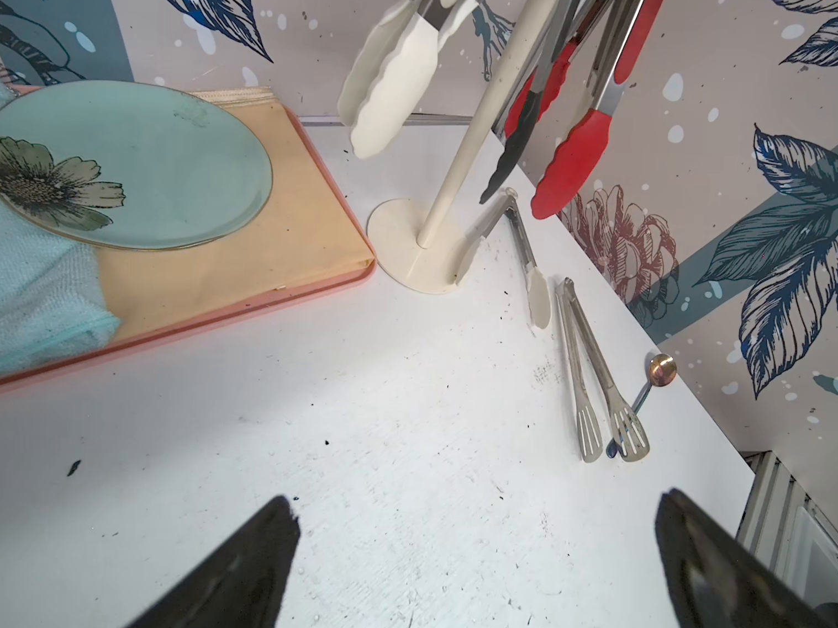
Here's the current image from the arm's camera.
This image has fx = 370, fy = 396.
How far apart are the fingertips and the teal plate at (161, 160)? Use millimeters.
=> 433 mm.
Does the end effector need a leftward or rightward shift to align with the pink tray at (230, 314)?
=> Left.
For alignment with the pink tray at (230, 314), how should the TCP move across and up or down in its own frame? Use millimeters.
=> 206 mm left; 67 mm down.
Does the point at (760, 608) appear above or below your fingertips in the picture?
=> Below.
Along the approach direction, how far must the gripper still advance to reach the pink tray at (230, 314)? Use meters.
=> 0.218 m.
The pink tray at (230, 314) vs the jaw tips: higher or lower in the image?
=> Higher.
